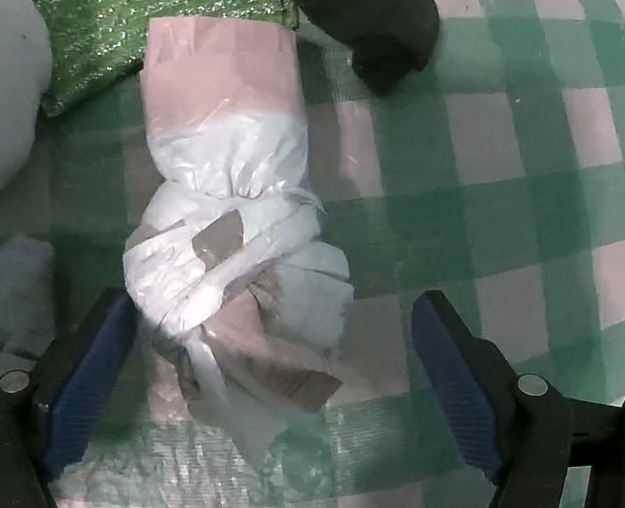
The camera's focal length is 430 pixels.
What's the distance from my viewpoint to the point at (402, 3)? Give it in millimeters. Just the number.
117
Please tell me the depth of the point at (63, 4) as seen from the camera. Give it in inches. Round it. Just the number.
5
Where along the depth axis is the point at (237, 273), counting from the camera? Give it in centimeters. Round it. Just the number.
10
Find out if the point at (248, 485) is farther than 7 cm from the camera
Yes.
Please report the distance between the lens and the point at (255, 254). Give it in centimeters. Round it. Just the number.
10
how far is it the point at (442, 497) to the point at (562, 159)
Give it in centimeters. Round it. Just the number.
14
